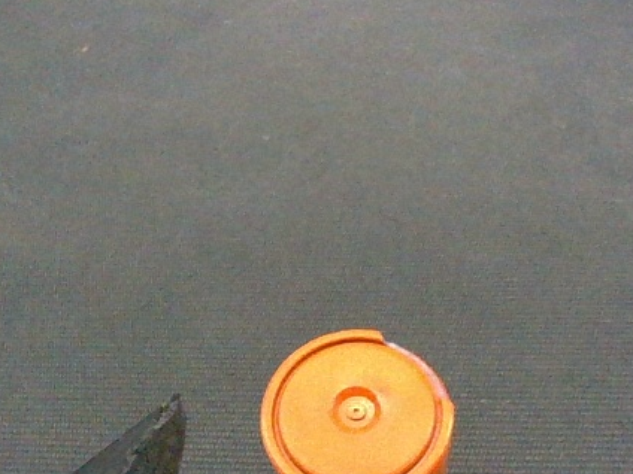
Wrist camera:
The picture puts the spot at pixel (58, 349) at a depth of 263 mm.
Between the orange cap near (357, 458) and the spot at pixel (556, 200), the one lying at greater depth is the spot at pixel (556, 200).
In this image, the depth of the spot at pixel (218, 161) is roughly 349 mm.
In the real scene, the orange cap near (357, 458) and the spot at pixel (626, 422) are separated by 133 mm, point to point.
Looking through the camera, the spot at pixel (626, 422) is about 211 mm away.
The range from the camera to the spot at pixel (344, 382) is 145 mm.
The z-distance from the camera to the spot at pixel (12, 362) is 261 mm.
